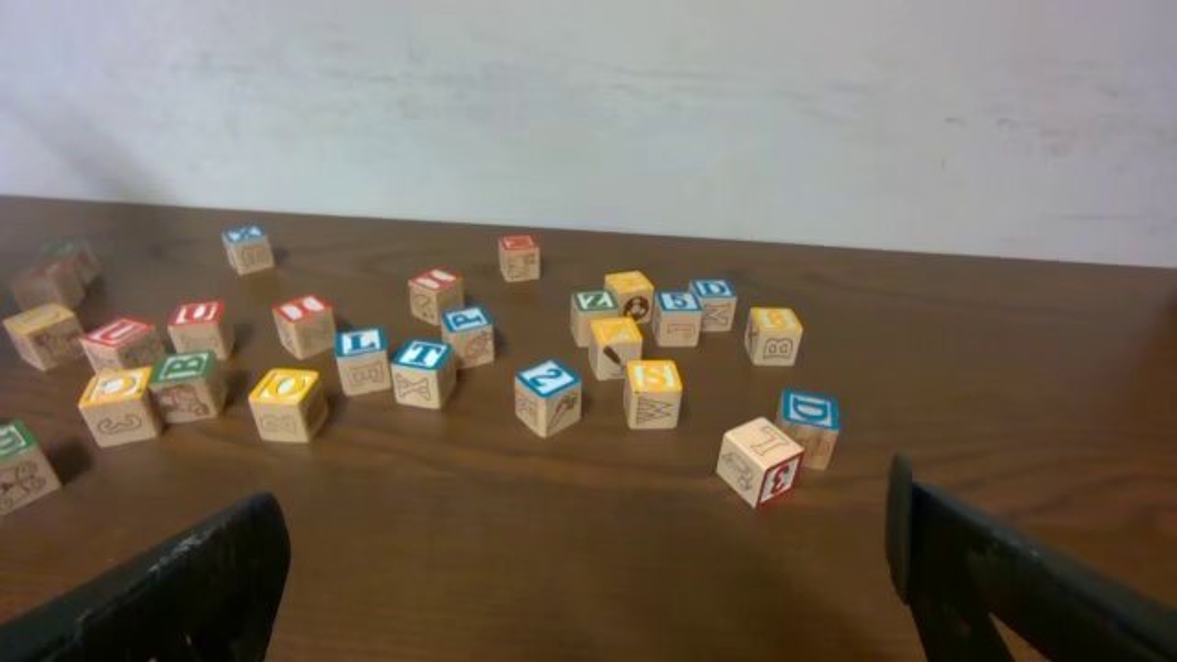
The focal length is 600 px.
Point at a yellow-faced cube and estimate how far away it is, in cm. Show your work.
Location: (775, 324)
Opposite edges: (774, 308), (774, 365)
Span in pixels = 365 - 308 = 57 px
Physical span: about 4.0 cm
Distance from the camera = focal length * physical span / span in pixels = 600 * 4.0 / 57 = 42.1 cm
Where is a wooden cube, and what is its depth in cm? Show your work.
Location: (758, 467)
Opposite edges: (729, 430), (789, 490)
Span in pixels = sqrt((789 - 729)^2 + (490 - 430)^2) = 85 px
Physical span: about 4.6 cm
Distance from the camera = focal length * physical span / span in pixels = 600 * 4.6 / 85 = 32.5 cm
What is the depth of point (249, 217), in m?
0.622
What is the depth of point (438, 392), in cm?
36.3
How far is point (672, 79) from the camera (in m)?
0.538
